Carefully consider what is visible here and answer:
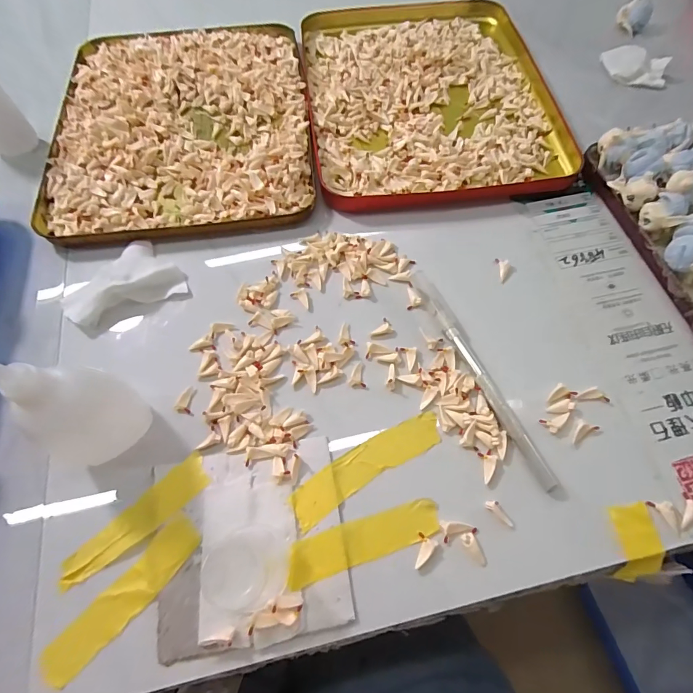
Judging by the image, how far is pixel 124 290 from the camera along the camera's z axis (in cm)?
26.4

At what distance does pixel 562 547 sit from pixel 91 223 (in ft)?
1.162

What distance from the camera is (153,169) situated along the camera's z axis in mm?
317

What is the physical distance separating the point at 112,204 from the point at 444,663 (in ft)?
1.466

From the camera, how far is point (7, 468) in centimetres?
22.8

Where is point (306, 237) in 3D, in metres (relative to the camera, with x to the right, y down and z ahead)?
(-0.029, -0.079, 0.292)

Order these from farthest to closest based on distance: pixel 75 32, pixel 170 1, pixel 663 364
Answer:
pixel 170 1 → pixel 75 32 → pixel 663 364

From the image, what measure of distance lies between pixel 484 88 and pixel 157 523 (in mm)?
413

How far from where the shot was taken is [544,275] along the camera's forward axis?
0.904 feet

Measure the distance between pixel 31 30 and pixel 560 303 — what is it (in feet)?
1.879

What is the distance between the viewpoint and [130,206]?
0.293m

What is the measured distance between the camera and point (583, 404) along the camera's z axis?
0.771 feet

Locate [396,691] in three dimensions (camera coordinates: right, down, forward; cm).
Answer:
(3.8, 26.8, 31.4)

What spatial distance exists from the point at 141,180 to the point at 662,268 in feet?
1.228

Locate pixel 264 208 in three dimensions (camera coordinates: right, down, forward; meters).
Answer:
(-0.059, -0.098, 0.289)

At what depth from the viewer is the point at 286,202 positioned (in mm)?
291

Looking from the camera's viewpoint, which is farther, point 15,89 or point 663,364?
point 15,89

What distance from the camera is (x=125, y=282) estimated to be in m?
0.266

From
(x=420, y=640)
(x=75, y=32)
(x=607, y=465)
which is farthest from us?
(x=75, y=32)

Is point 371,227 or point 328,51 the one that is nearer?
point 371,227

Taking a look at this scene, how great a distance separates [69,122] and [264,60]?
0.556ft

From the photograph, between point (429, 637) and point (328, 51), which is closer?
point (429, 637)

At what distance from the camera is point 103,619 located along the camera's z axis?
0.194m
